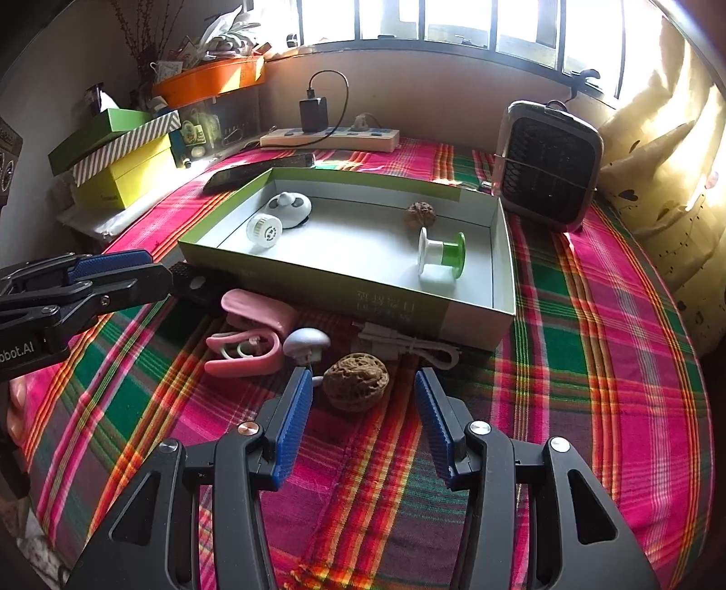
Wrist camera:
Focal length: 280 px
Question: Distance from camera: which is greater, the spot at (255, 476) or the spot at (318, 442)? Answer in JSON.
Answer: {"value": "spot at (318, 442)"}

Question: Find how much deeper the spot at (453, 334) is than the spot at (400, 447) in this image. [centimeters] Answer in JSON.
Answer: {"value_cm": 3.2}

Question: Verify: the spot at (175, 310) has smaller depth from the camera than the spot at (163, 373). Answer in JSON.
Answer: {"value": false}

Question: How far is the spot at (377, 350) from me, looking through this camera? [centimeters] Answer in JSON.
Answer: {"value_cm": 15.3}

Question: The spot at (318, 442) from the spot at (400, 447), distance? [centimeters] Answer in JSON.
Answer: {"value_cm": 4.1}

